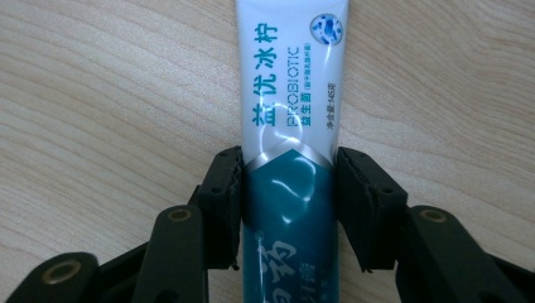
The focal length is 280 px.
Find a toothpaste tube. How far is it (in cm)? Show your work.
Location: (290, 30)
Edge pixels: (242, 151), (333, 151)
Span in pixels = 333 - 242 = 91 px
Real span ≈ 2.8 cm
Depth = focal length · real span / span in pixels = 280 · 2.8 / 91 = 8.6 cm
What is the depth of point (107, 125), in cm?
11.3
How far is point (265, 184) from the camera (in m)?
0.08
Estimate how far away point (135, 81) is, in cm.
11.3
